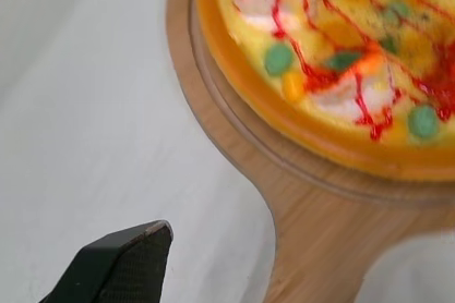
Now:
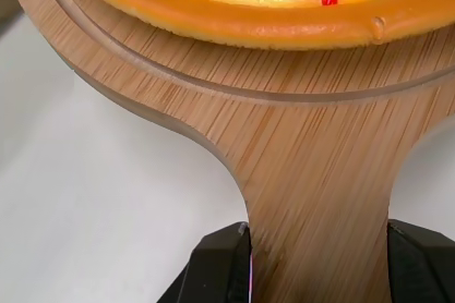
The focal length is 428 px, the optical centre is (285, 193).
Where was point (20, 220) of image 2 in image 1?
[98, 56]
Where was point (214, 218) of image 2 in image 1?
hidden
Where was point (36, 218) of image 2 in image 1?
[113, 53]
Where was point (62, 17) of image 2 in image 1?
moved
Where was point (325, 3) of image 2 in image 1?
moved
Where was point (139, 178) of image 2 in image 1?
hidden
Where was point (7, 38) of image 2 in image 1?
out of view
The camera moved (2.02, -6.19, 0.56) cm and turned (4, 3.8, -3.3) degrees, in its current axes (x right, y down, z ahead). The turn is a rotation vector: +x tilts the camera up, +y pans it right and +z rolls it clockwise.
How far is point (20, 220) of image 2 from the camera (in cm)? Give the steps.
In image 1: (98, 56)
Lens distortion: small
Corrected for the turn = (98, 56) rotated by (-4, -3.8, 3.3) degrees = (75, 73)
Disparity in y = 73 - 220 = -147 px
Pixels from centre = 73 - 193 = -120 px
Depth = (focal length × move down - pixels from centre × move ahead) / disparity = (428 × (-6.19) - (-120) × 0.56) / (-147) = (-2649.32 - (-67.2)) / (-147) = -2582.12 / (-147) = 17.6 cm
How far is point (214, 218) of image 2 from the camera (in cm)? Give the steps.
In image 1: hidden, so can't triangulate
Estimated depth ≈ 18.1 cm
